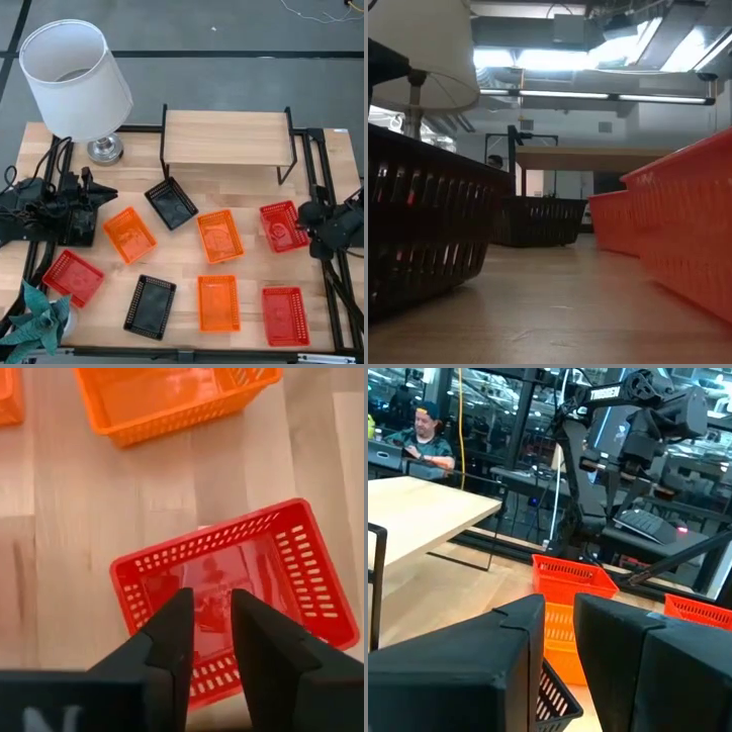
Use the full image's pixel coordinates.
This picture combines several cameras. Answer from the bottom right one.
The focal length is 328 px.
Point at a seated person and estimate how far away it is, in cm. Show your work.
Position in the image: (428, 449)
Edges: (413, 426), (453, 466)
Size in the image = √((453 − 413)² + (466 − 426)²) = 57 px
Physical size ≈ 37.1 cm
Distance = focal length × physical size ÷ size in the image = 328 × 37.1 ÷ 57 = 213.5 cm
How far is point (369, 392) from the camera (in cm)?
239.6
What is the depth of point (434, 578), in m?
0.533
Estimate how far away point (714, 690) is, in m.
0.038
